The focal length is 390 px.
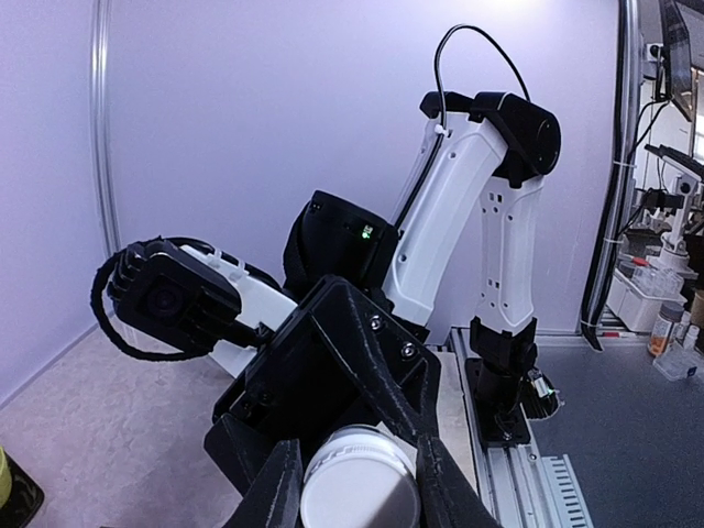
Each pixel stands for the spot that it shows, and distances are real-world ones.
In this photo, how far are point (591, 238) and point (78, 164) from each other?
101.6cm

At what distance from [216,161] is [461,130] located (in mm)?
519

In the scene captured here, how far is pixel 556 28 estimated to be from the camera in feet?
1.705

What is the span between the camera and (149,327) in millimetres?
144

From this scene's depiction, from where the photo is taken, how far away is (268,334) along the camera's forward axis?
187 millimetres

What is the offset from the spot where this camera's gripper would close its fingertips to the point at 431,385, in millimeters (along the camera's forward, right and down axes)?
(59, 31, -1)

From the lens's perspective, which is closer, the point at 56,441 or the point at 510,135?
the point at 510,135

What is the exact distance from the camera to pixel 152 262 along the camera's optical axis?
13.4 cm

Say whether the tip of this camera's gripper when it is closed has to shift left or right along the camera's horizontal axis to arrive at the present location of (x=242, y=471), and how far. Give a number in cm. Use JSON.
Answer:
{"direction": "left", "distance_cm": 4.8}

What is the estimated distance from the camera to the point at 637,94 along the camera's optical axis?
20.29 inches

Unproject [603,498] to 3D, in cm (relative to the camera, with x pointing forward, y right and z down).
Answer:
(33.7, 29.8, 28.0)

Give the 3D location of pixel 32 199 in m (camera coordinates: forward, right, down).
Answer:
(0.516, -0.568, -0.115)

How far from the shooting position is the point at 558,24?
517 mm

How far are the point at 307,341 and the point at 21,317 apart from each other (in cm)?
65.9

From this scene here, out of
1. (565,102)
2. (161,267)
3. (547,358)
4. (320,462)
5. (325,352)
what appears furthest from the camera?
(547,358)

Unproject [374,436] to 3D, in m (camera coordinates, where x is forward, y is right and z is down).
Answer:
(0.092, 0.005, 0.043)

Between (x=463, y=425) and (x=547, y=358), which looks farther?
(x=547, y=358)

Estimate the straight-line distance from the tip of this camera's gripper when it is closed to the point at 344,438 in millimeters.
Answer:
7

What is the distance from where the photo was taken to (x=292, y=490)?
76mm

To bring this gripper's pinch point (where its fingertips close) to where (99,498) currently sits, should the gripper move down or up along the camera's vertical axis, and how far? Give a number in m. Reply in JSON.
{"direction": "down", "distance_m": 0.220}

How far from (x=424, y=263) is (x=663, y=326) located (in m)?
0.629

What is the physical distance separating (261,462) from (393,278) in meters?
0.178

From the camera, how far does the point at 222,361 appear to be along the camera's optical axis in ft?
0.568

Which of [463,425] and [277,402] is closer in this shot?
[277,402]

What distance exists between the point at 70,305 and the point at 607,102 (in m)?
1.094

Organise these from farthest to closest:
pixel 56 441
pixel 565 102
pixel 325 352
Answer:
1. pixel 565 102
2. pixel 56 441
3. pixel 325 352

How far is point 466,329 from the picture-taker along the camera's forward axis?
0.743m
